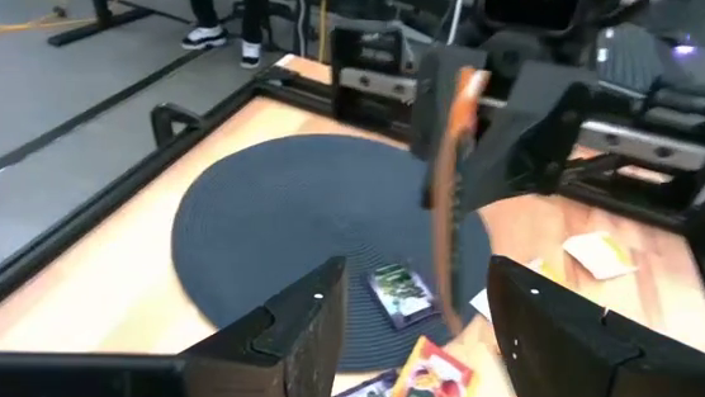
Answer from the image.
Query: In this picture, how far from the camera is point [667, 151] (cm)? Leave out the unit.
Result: 17.4
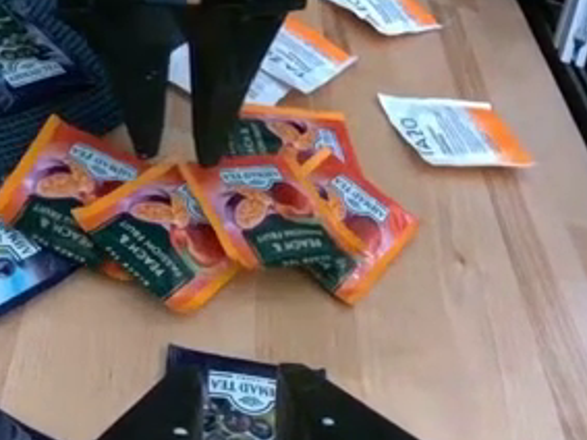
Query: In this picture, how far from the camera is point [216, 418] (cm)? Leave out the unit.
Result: 23.9
